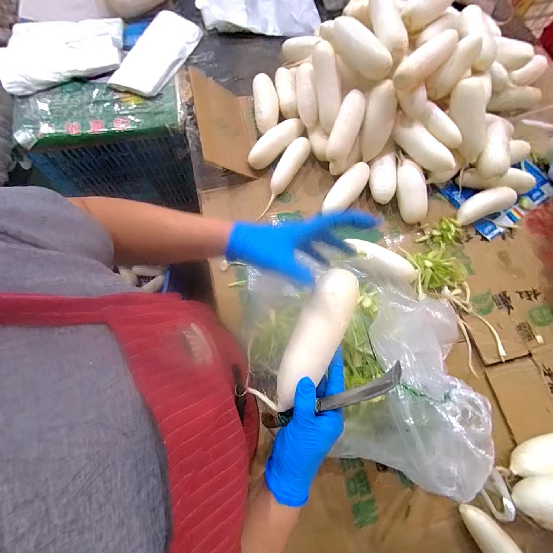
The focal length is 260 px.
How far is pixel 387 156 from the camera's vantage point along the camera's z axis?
2.045 ft

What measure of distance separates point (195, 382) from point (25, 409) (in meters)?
0.119

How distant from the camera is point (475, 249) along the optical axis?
0.622m

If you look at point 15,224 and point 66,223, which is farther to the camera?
point 66,223

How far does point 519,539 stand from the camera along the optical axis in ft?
1.554

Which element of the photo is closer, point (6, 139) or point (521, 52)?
point (521, 52)

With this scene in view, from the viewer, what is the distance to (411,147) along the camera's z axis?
0.580 metres

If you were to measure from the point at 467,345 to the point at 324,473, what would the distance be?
0.391 metres

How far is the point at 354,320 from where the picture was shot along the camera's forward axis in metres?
0.514

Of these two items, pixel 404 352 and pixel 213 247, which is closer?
pixel 213 247

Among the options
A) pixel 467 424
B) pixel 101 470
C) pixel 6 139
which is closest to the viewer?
pixel 101 470

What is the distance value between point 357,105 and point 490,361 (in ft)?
1.966

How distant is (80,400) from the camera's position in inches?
6.94

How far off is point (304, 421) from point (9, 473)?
0.774ft

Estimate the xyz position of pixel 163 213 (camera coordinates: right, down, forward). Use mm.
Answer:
(-143, -81, 334)

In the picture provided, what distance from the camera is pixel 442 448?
13.72 inches

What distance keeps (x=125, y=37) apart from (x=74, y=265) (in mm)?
942

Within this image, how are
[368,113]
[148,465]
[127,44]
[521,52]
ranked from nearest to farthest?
[148,465] < [368,113] < [521,52] < [127,44]

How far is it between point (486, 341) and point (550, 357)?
14.3 cm

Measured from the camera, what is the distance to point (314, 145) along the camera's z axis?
2.163ft

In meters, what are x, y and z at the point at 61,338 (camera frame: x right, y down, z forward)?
(-0.152, 0.044, 0.186)

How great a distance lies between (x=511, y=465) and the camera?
0.472 m

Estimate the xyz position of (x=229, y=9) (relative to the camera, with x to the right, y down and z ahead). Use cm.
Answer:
(-14.4, -81.6, 80.2)
